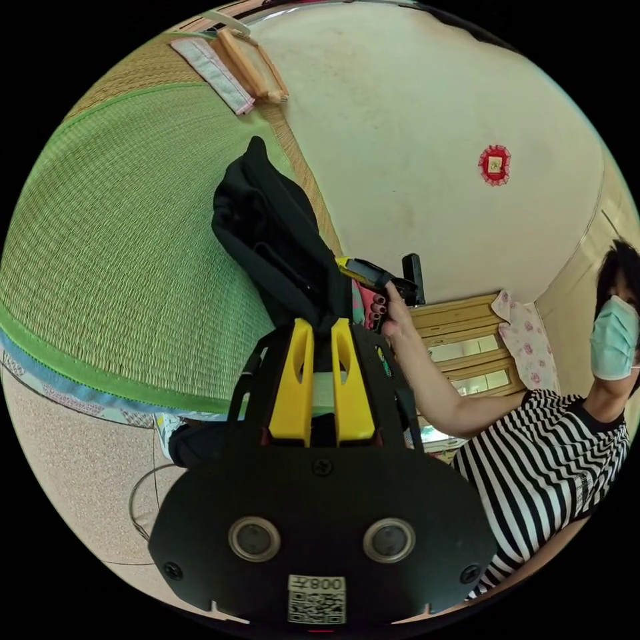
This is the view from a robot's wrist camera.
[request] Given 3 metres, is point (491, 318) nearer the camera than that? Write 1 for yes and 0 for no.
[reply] 1
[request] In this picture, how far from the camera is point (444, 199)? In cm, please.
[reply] 87.2
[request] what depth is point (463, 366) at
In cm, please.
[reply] 158.9
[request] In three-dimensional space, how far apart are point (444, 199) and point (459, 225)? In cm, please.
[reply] 27.5
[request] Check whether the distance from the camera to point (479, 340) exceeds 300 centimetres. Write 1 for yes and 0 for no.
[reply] 0
